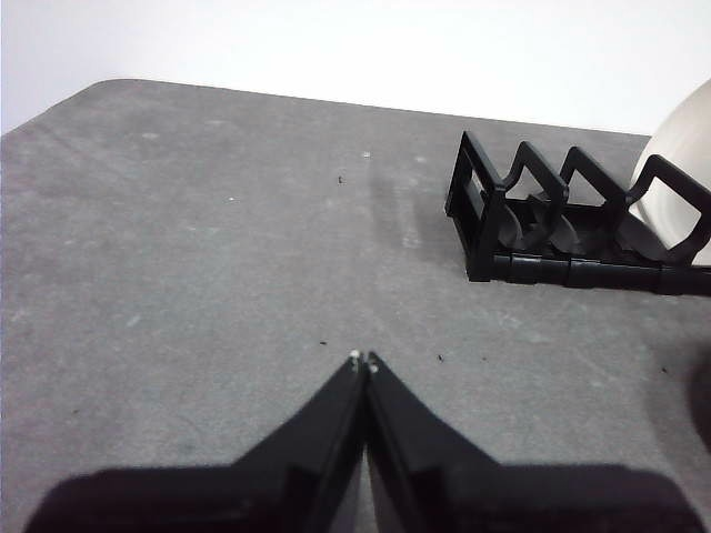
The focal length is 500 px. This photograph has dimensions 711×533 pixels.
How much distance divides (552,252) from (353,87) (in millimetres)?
453

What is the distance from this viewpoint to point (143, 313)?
31.8 centimetres

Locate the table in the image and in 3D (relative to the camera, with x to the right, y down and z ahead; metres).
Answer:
(199,257), at (-0.121, -0.007, 0.374)

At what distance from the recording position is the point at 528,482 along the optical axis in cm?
5.5

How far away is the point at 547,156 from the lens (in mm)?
647

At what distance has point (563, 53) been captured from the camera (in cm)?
71.7

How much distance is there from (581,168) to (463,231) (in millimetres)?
123

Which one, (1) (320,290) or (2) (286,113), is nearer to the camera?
(1) (320,290)

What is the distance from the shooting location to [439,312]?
350mm

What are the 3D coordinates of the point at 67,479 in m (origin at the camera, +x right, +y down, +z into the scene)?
(-0.131, 0.094, 0.224)

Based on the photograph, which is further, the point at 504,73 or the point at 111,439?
the point at 504,73

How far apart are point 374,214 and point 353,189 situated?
2.12 inches

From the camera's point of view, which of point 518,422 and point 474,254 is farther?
point 474,254

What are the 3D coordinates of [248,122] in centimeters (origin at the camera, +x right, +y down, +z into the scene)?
(-14.2, -17.9, 62.4)

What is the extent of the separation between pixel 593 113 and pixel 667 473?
64.3 centimetres

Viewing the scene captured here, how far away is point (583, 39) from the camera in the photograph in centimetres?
70.6

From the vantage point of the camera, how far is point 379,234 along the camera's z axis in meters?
0.431

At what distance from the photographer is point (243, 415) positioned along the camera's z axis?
0.262 meters
